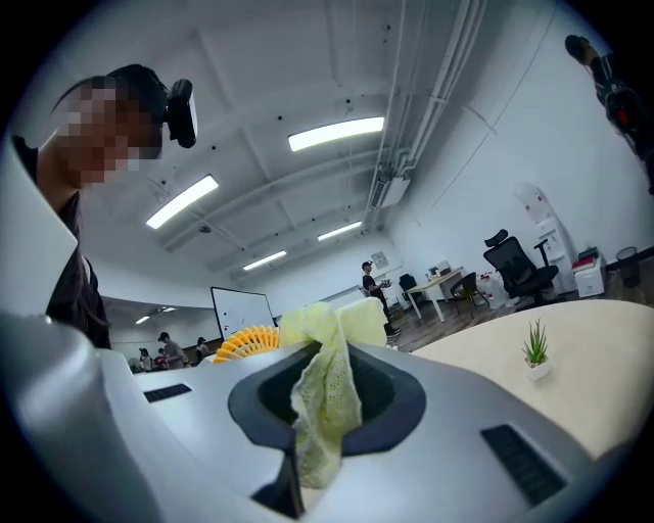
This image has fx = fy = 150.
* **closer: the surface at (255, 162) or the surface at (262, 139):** the surface at (262, 139)
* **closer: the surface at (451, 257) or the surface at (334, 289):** the surface at (451, 257)
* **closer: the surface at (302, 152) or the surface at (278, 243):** the surface at (302, 152)
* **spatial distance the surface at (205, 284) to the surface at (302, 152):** 423 centimetres
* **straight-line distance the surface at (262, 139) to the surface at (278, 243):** 293 centimetres
